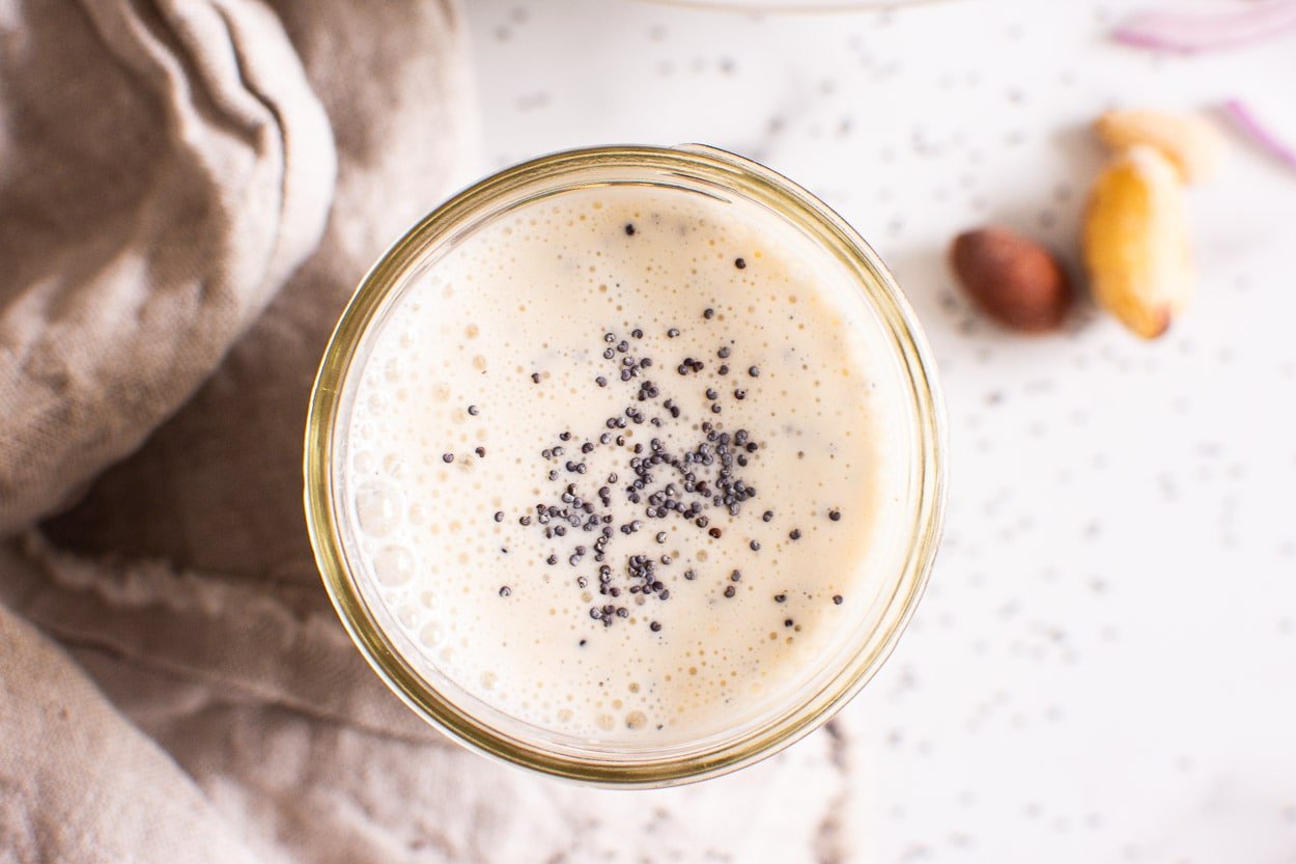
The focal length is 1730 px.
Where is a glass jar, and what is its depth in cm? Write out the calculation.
Location: (497, 722)
Opposite edges: (507, 758), (740, 161)
Span in the image = sqrt((740 - 507)**2 + (758 - 161)**2) = 641 px
Physical span ~ 7.0 cm
Depth = focal length * physical span / span in the image = 1730 * 7.0 / 641 = 18.9 cm
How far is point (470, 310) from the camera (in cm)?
19.0
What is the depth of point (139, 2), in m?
0.21
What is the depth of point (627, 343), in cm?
19.0
